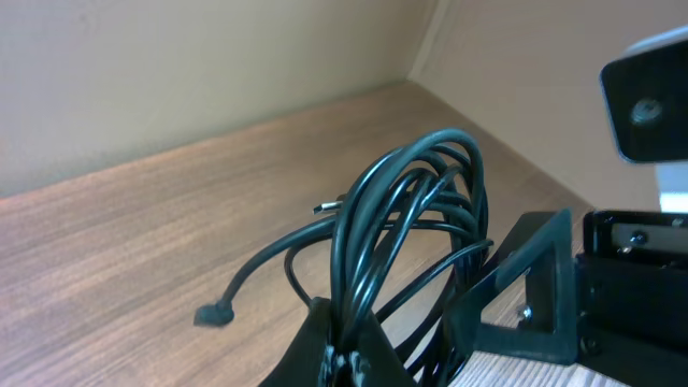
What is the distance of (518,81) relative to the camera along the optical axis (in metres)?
0.73

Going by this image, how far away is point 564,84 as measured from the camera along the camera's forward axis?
0.67 m

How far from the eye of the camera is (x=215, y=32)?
0.49m

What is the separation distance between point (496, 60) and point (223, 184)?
62.1cm

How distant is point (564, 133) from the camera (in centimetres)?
70.1

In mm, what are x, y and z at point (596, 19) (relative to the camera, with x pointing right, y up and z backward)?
(439, 305, -601)

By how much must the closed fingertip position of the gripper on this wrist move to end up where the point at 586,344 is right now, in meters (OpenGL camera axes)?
(0.104, -0.030, -0.052)

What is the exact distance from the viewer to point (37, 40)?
36.9 centimetres

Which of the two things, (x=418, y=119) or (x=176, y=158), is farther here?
(x=418, y=119)

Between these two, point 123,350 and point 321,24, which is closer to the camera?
point 123,350

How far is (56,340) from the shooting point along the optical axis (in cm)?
34.5

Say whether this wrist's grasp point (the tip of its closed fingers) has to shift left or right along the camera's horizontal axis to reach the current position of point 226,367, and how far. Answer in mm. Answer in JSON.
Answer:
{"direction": "left", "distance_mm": 123}

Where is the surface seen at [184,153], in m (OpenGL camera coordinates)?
(-0.256, 0.066, -0.554)

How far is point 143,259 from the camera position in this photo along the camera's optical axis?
42.2 cm

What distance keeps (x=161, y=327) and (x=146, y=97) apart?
31.5 cm

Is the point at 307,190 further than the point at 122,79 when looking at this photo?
Yes

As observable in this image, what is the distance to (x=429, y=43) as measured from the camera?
84.3cm

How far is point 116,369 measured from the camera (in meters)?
0.34

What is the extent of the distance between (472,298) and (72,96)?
51.0cm

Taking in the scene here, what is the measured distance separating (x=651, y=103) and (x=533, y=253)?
2.59 inches

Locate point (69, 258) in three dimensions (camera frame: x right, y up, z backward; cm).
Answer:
(-32.1, -7.5, -40.2)

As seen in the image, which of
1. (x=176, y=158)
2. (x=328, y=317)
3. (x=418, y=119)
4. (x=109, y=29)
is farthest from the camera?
(x=418, y=119)

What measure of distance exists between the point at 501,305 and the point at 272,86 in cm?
51.9

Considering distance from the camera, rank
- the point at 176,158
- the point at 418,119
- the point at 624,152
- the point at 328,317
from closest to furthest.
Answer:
the point at 328,317 < the point at 624,152 < the point at 176,158 < the point at 418,119

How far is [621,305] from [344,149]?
1.758ft

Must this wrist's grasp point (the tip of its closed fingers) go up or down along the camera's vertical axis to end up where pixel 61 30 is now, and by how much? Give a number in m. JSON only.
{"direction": "up", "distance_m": 0.213}

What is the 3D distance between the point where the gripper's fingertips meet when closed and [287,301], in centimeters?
35.2
